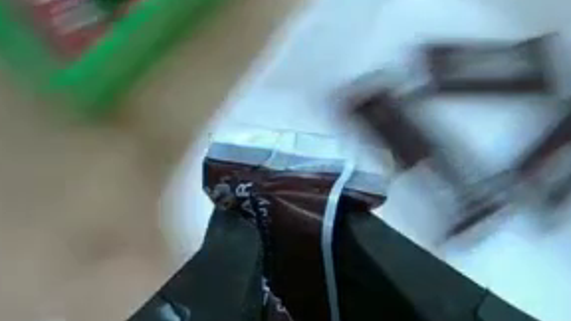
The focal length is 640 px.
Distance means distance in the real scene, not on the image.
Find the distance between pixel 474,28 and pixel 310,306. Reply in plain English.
approx 23.5 cm
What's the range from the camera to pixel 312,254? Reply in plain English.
9.9 cm.
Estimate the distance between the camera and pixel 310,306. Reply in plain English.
Somewhere near 10.0 cm.
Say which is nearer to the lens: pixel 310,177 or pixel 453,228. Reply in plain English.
Should be pixel 310,177.
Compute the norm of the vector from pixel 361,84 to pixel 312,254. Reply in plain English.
I get 19.1 cm.
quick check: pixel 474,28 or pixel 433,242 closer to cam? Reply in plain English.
Pixel 433,242.
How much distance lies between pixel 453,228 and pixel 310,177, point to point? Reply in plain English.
Around 16.9 cm, point to point.
